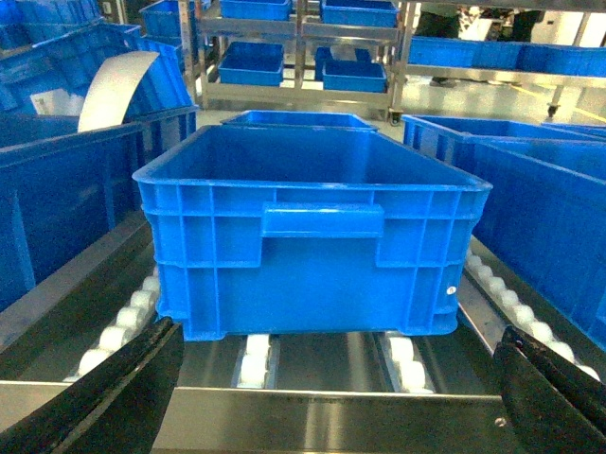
> How far apart, point to point, are the spot at (158, 369) and the spot at (215, 173) (mm)? Reply in plain English.
As the crow flies, the spot at (158, 369) to the spot at (215, 173) is 654 millimetres.
> Depth of the spot at (8, 229) from the viewer (mm)? Reply in plain English.
Looking through the camera, the spot at (8, 229) is about 380 millimetres away.
> How far is the spot at (185, 250) located from the spot at (8, 229) (mm)? Reply in plain English.
The distance separating the spot at (185, 250) and the spot at (8, 229) is roughly 203 millimetres.
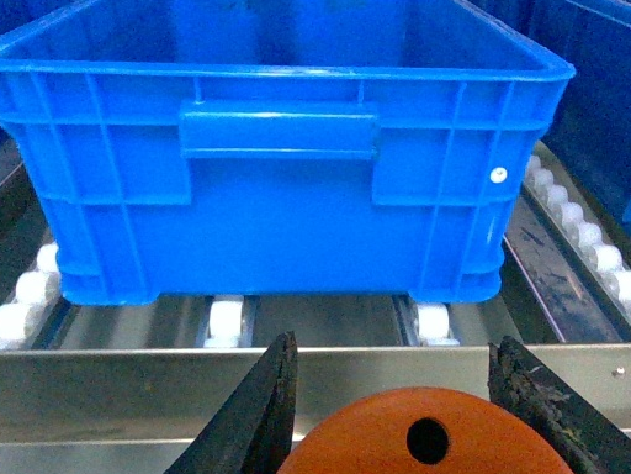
> How far apart, point to point, are the spot at (207, 221) and the spot at (627, 151) (mm)? Reply in plain English.
As the crow flies, the spot at (207, 221) to the spot at (627, 151) is 375 millimetres.
> Depth of the spot at (408, 199) from the viewer (mm)? Reply in plain English.
Looking through the camera, the spot at (408, 199) is about 293 millimetres away.
> How far is the spot at (408, 312) located from the spot at (126, 435) (mm)? Reply in plain English.
The distance separating the spot at (408, 312) and the spot at (126, 435) is roughly 207 millimetres.
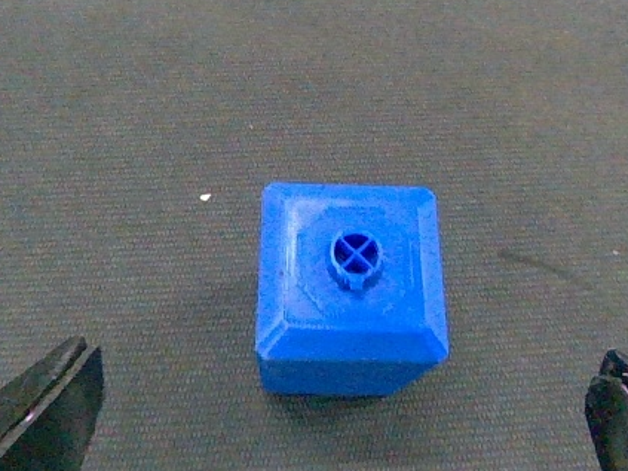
> How far apart, point to point, are the spot at (584, 363) and the spot at (346, 220) (mm)? Reply in plain English.
As the crow flies, the spot at (584, 363) to the spot at (346, 220) is 115 millimetres.
> Depth of the spot at (140, 167) from the viewer (mm)? Reply in plain English.
Looking through the camera, the spot at (140, 167) is about 232 millimetres away.
> How far is the spot at (395, 464) located from the spot at (539, 404) (mm)? Reply in plain English.
The distance separating the spot at (395, 464) and the spot at (539, 404) is roughly 54 millimetres.
